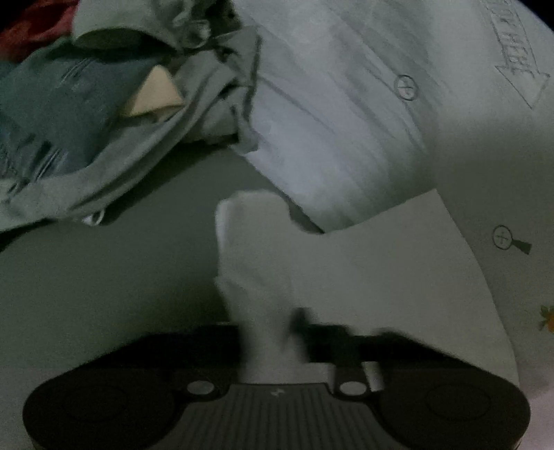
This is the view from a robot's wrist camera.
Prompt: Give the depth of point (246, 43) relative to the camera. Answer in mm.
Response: Around 236 millimeters

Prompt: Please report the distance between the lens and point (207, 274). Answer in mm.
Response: Around 177 millimeters

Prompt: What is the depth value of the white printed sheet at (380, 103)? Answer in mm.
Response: Around 197 millimeters

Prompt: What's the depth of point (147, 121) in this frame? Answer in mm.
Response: Around 166 millimeters

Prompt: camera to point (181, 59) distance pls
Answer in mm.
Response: Around 186 millimeters

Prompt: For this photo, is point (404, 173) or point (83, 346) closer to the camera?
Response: Point (83, 346)

